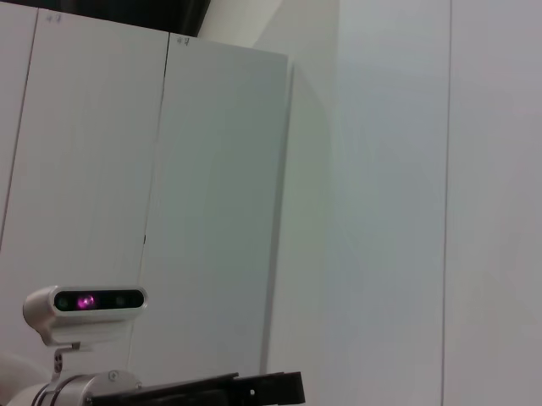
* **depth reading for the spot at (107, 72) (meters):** 1.4
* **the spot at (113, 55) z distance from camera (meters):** 1.4
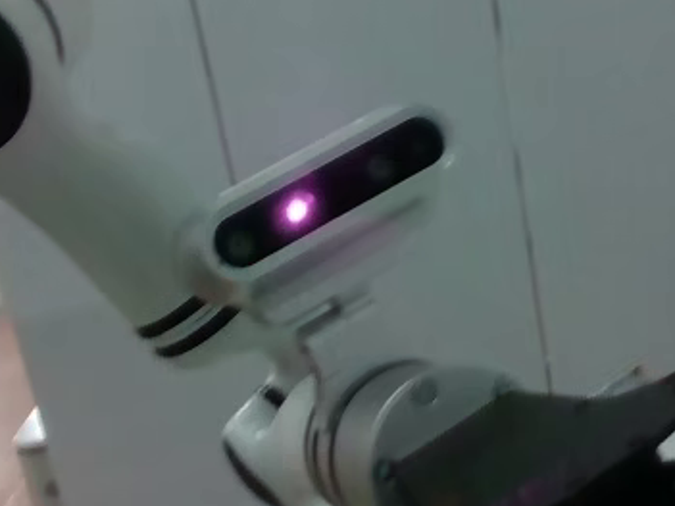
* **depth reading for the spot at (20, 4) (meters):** 0.4
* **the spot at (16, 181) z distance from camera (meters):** 0.4
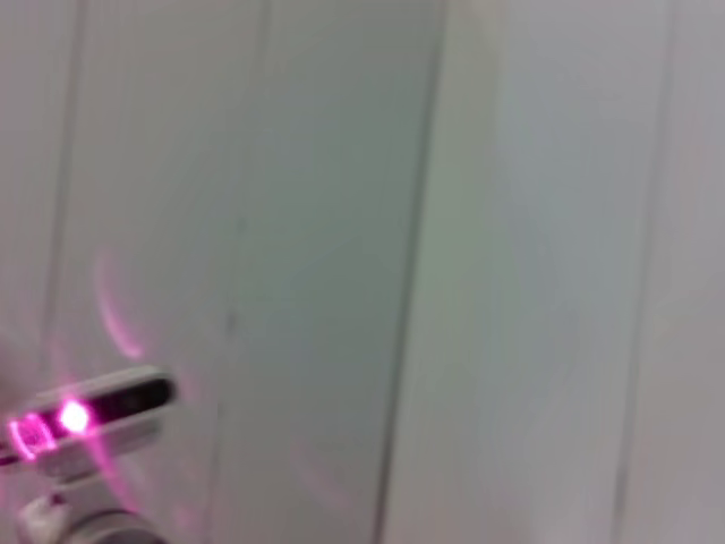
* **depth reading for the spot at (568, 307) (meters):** 0.8
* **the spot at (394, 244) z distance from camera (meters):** 1.4
